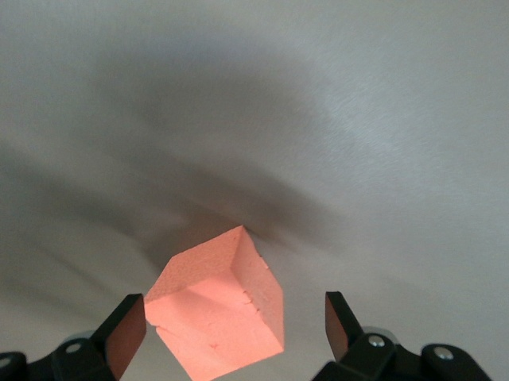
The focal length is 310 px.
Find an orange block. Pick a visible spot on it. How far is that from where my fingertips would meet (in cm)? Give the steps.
Where the fingertips would meet: pixel (236, 303), depth ≈ 16.4 cm
Orange block: pixel (215, 301), depth ≈ 15.7 cm
Ahead = object depth - fingertip depth = 15.7 - 16.4 = -0.7 cm
Right of the fingertips ≈ -1.0 cm
Down from the fingertips ≈ -0.4 cm
Total distance = √(ahead² + right² + down²) = √((-0.7)² + (-1.0)² + (-0.4)²) = 1.3 cm
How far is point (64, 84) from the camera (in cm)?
19.8
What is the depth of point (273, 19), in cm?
18.4
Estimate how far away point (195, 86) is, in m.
0.195
